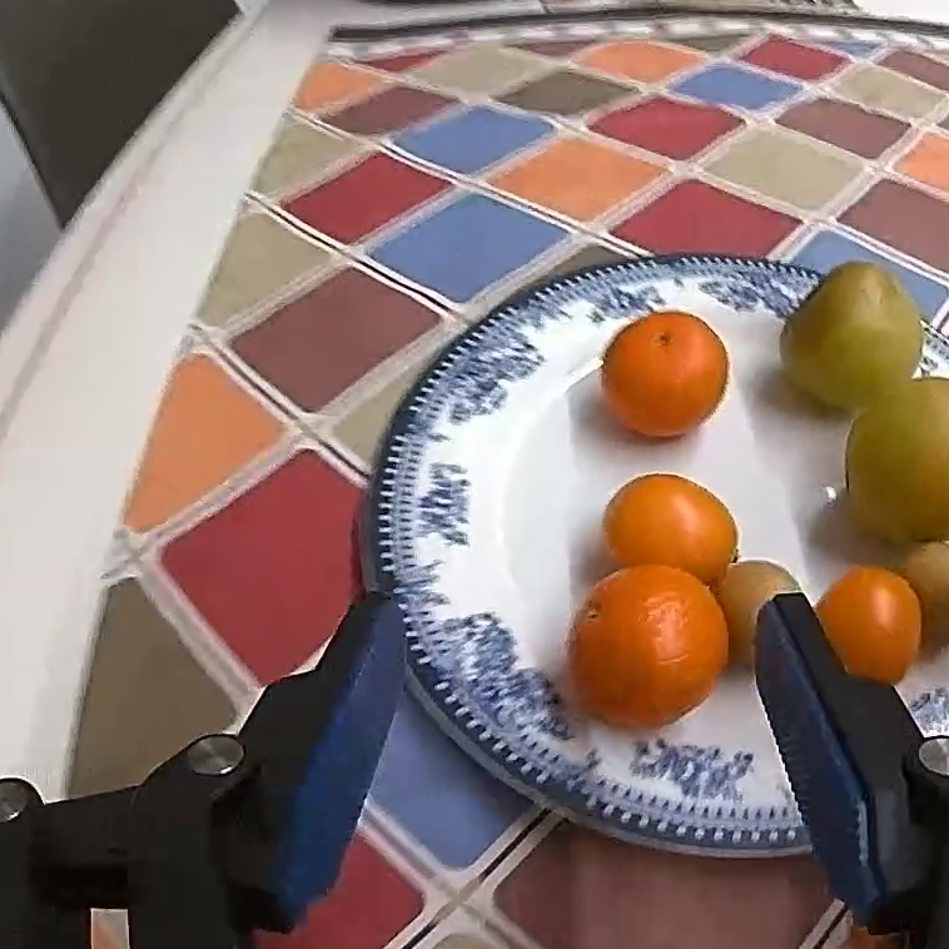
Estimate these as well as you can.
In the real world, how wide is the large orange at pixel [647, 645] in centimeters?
3.7

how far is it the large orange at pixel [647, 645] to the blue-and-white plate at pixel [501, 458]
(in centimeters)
9.3

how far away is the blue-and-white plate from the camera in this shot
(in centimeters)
24.0

